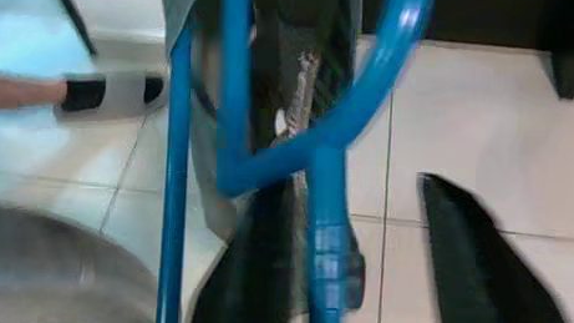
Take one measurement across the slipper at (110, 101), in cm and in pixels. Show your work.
Physical size ≈ 10.2 cm
Endpoints: (109, 73), (112, 119)
Size in the image = √((112 − 109)² + (119 − 73)²) = 46 px
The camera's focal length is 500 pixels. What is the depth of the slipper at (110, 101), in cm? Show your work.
Distance = focal length × physical size ÷ size in the image = 500 × 10.2 ÷ 46 = 110.9 cm
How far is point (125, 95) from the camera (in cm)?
108.9
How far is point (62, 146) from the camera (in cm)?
106.2
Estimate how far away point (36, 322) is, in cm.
40.3
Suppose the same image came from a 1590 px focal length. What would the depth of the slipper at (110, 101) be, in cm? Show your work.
Distance = focal length × physical size ÷ size in the image = 1590 × 10.2 ÷ 46 = 352.6 cm
